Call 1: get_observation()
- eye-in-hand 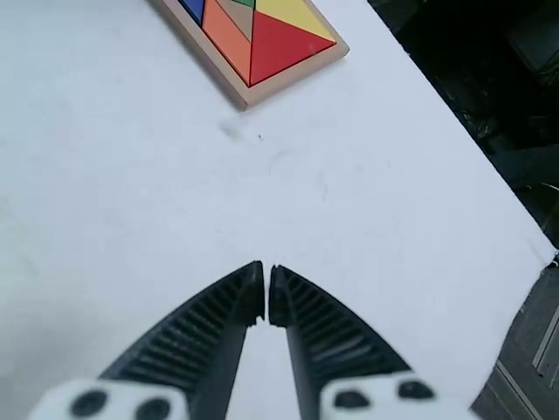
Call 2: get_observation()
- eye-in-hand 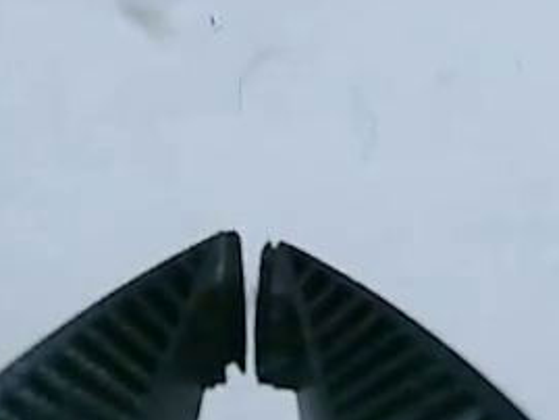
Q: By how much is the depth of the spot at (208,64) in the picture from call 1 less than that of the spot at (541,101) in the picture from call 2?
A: 0.046 m.
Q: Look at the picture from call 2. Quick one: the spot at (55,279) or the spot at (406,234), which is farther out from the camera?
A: The spot at (406,234).
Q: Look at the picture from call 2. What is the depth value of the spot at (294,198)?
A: ~0.256 m.
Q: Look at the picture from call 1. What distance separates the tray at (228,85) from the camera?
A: ~0.261 m.
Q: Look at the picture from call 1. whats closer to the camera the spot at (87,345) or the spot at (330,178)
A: The spot at (87,345).
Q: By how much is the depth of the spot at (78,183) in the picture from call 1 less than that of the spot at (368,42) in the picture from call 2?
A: 0.092 m.
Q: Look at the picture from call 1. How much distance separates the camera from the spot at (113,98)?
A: ~0.223 m.
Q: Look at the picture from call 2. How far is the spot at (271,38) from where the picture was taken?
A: ~0.274 m.
